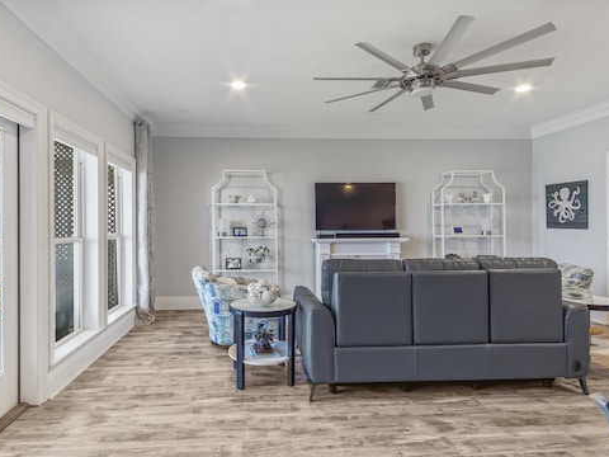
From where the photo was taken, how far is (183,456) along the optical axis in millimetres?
2115

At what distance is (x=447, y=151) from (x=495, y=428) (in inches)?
187

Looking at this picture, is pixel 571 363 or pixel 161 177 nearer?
pixel 571 363

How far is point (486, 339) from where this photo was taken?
3.03 meters

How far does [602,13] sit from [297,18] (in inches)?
83.9

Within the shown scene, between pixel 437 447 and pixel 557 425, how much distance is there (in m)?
0.90

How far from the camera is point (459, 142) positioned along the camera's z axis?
6504mm

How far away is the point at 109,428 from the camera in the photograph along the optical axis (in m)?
2.38

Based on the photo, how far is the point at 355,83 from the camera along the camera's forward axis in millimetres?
4171

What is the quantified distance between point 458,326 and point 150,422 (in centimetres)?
228

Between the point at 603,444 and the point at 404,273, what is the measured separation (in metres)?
1.46

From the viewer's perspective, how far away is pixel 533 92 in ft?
15.3

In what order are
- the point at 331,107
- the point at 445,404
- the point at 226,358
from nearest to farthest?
the point at 445,404 < the point at 226,358 < the point at 331,107

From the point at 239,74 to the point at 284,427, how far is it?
10.2 ft

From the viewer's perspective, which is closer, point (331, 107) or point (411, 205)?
point (331, 107)

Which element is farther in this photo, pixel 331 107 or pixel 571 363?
pixel 331 107

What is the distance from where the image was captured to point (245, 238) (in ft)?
18.8

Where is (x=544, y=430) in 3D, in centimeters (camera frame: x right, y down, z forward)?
(149, 127, 257)

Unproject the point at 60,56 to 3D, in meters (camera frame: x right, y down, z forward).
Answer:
(-1.97, -1.39, 2.95)

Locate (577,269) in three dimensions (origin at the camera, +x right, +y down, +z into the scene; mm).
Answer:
(2940, 446, 4479)

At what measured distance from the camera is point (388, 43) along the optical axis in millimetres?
3249

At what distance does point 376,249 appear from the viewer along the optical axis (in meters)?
6.01

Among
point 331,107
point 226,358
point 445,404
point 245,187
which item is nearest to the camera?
point 445,404
